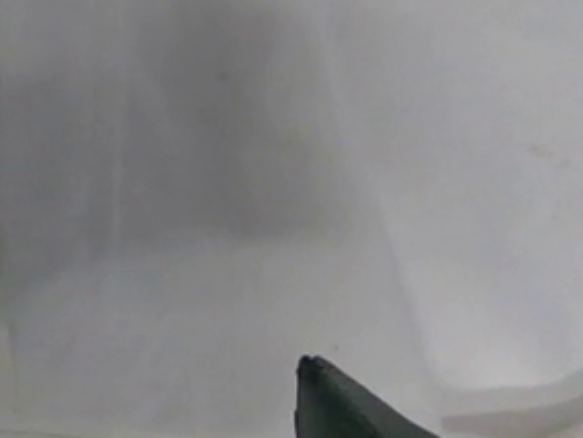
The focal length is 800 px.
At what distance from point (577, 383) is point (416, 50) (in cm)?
16.9

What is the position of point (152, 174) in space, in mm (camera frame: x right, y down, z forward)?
(-31, -10, 175)

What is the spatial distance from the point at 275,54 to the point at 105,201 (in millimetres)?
49

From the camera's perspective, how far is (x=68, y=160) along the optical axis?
0.16 meters

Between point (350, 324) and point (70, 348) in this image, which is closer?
point (70, 348)

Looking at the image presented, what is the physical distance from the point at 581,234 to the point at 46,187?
6.86 inches

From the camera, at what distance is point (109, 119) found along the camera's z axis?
164 mm

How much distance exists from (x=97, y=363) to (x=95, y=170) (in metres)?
0.05

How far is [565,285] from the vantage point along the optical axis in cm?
27.6

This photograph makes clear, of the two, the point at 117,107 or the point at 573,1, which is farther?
the point at 573,1

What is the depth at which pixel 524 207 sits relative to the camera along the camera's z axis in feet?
0.81

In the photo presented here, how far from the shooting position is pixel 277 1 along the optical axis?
172mm

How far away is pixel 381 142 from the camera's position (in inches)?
8.08

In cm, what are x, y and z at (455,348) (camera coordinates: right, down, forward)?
(5.1, 4.1, 26.3)

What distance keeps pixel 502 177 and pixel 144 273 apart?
10.6 cm

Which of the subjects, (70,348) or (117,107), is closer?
(117,107)

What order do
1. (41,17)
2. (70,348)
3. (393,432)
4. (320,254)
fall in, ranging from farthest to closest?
(320,254) → (70,348) → (41,17) → (393,432)

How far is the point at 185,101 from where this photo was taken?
17.1cm

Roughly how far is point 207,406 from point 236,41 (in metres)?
0.10

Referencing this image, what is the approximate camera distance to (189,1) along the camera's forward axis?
16.1 cm

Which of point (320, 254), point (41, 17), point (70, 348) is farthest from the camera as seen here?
point (320, 254)

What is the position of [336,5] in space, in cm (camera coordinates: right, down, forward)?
(0.9, -4.6, 18.0)

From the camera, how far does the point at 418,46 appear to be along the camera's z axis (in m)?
0.20
